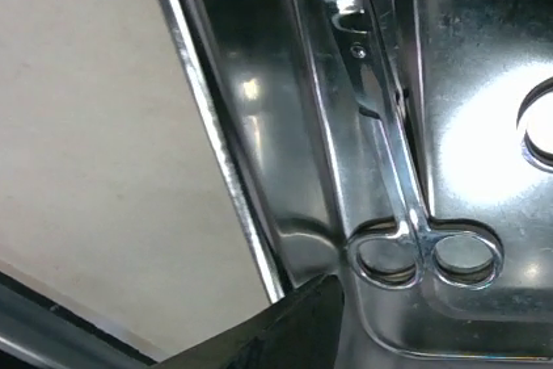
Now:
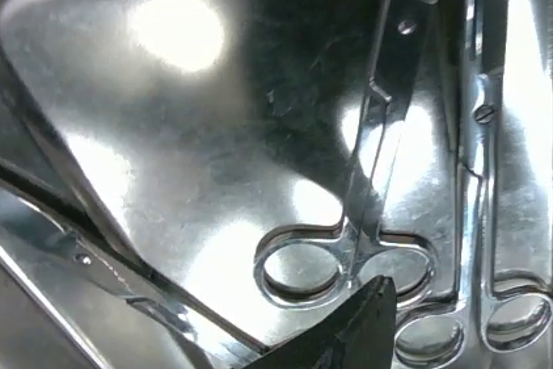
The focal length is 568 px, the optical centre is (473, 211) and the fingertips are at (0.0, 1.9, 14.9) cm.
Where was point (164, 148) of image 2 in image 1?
out of view
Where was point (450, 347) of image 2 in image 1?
out of view
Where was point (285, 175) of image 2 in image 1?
out of view
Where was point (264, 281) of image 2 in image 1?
[524, 133]
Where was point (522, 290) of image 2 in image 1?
out of view
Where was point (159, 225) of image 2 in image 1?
[456, 38]
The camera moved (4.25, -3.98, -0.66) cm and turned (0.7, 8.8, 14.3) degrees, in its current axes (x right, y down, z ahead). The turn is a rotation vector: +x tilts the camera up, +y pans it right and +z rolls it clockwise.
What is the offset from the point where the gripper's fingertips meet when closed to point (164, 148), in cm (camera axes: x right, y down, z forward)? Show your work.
In image 1: out of view, so can't triangulate
Depth ≈ 12.7 cm
Right of the camera = (x − centre x) × depth / focal length = (164 − 473) × 12.7 / 568 = -6.9 cm
Down from the camera = (y − centre y) × depth / focal length = (148 − 211) × 12.7 / 568 = -1.4 cm
From the fingertips = (right, down, depth) − fingertips = (-6.9, -1.4, 12.7) − (0.0, 1.9, 14.9) = (-6.9, -3.3, -2.2) cm
If I closed now, would that point be between the fingertips? no
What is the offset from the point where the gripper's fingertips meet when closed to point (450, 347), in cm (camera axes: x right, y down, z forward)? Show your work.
In image 1: out of view, so can't triangulate
Depth ≈ 19.5 cm
Right of the camera = (x − centre x) × depth / focal length = (450 − 473) × 19.5 / 568 = -0.8 cm
Down from the camera = (y − centre y) × depth / focal length = (347 − 211) × 19.5 / 568 = 4.7 cm
From the fingertips = (right, down, depth) − fingertips = (-0.8, 4.7, 19.5) − (0.0, 1.9, 14.9) = (-0.8, 2.8, 4.6) cm
If I closed now, would that point be between the fingertips? no
